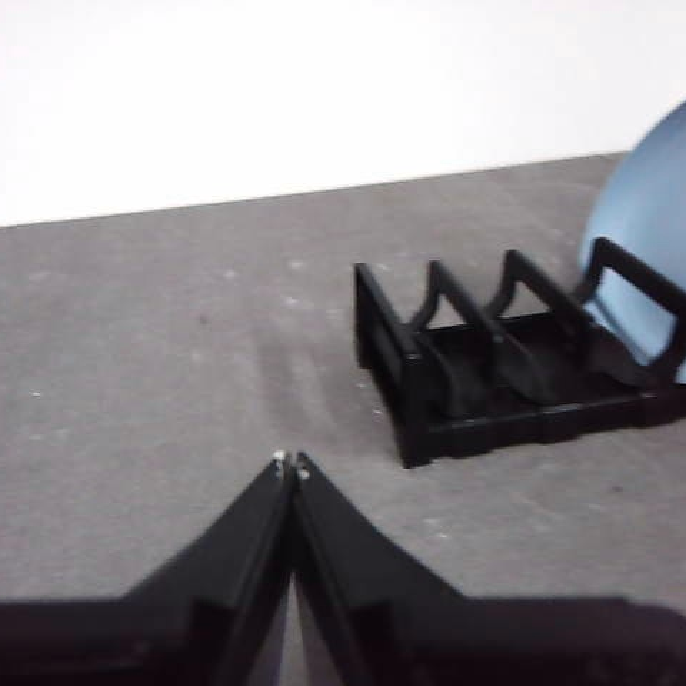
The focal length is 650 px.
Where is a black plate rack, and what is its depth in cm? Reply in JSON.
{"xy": [475, 386], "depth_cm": 39.5}
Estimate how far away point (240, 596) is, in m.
0.08
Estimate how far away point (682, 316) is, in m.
0.37
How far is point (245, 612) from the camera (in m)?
0.08
